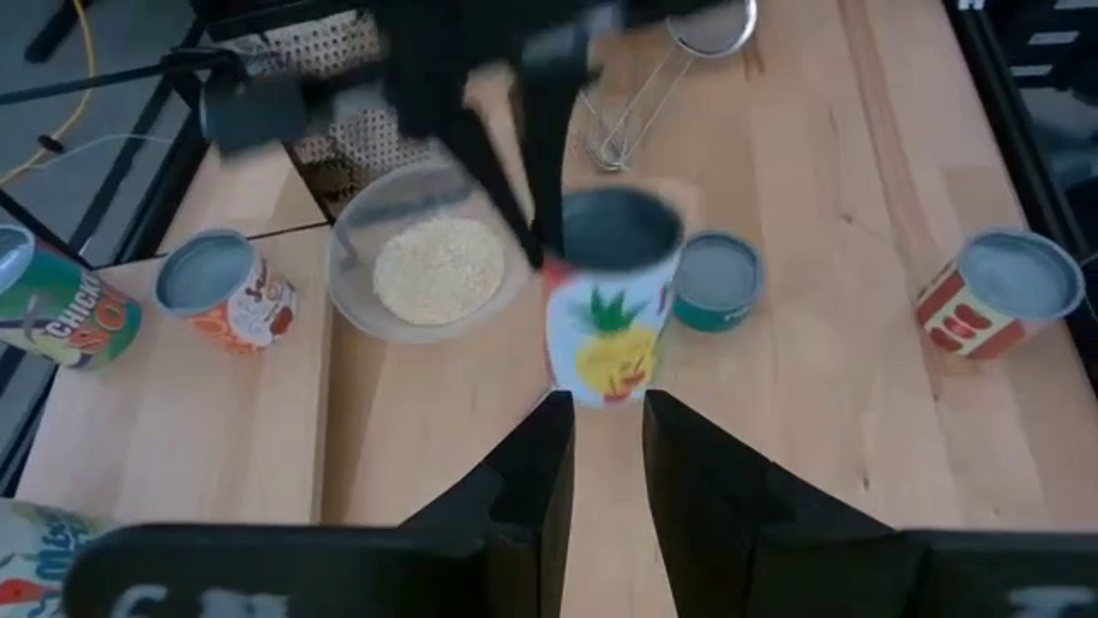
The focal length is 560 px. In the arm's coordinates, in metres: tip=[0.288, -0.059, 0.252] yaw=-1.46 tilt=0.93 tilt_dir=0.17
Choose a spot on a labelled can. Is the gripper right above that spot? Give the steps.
Labelled can: pixel (71, 320)
Going straight down, the gripper lands at: (606, 585)
Offset right in the image ≈ -0.336 m
Offset up in the image ≈ 0.147 m
Image right, in the arm's axes = (cos(yaw), sin(yaw)) = (cos(-1.46), sin(-1.46)) = (0.111, -0.994)
Image up, in the arm's axes = (-sin(yaw), cos(yaw)) = (0.994, 0.111)
Move = offset right × image right + offset up × image up = -0.336 × (0.111, -0.994) + 0.147 × (0.994, 0.111) = (0.109, 0.350) m
Target = tip + move = (0.288, -0.059) + (0.109, 0.350) = (0.397, 0.291) m
Distance to move = √(0.109² + 0.350²) = 0.367 m
Lined up (within 0.02 m)? 0.367 ≥ 0.02, so no
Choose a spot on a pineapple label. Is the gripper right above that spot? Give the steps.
Pineapple label: pixel (608, 309)
Going straight down, the gripper lands at: (606, 585)
Offset right in the image ≈ 0.005 m
Offset up in the image ≈ 0.080 m
Image right, in the arm's axes = (cos(yaw), sin(yaw)) = (cos(-1.46), sin(-1.46)) = (0.111, -0.994)
Image up, in the arm's axes = (-sin(yaw), cos(yaw)) = (0.994, 0.111)
Move = offset right × image right + offset up × image up = 0.005 × (0.111, -0.994) + 0.080 × (0.994, 0.111) = (0.080, 0.004) m
Target = tip + move = (0.288, -0.059) + (0.080, 0.004) = (0.368, -0.055) m
Distance to move = √(0.080² + 0.004²) = 0.080 m
Lined up (within 0.02 m)? 0.080 ≥ 0.02, so no
